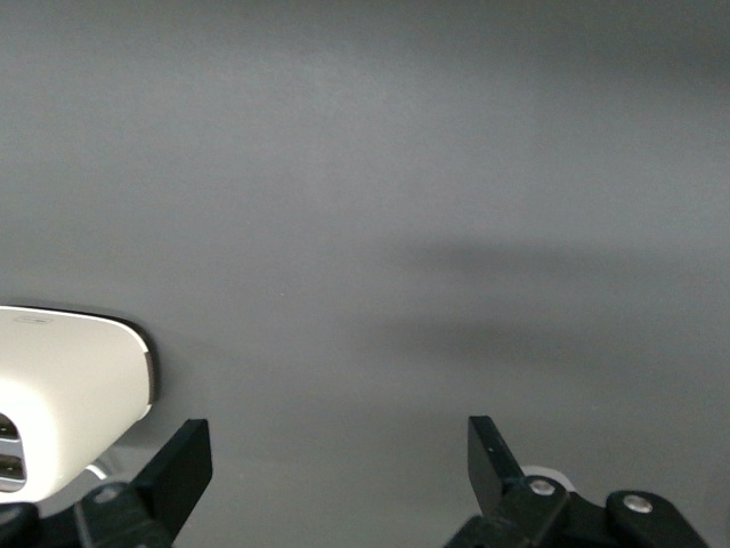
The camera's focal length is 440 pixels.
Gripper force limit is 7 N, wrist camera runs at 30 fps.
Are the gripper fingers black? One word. Yes
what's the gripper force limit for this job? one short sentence The gripper force limit is 7 N.
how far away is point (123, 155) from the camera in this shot 46.8 cm
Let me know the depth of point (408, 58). 41.6 cm
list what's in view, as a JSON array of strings ["white toaster-like appliance", "black gripper fingers", "grey surface"]
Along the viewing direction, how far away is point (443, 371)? 49.6 cm
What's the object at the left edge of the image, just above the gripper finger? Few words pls White appliance, looks like a toaster
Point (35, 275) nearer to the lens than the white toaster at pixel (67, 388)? no
